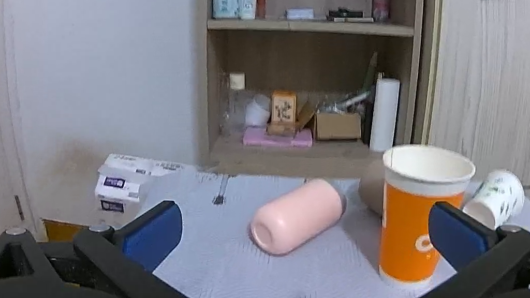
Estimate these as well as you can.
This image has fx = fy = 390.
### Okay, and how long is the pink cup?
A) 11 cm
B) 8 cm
A) 11 cm

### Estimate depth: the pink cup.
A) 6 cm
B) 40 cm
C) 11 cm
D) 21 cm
B) 40 cm

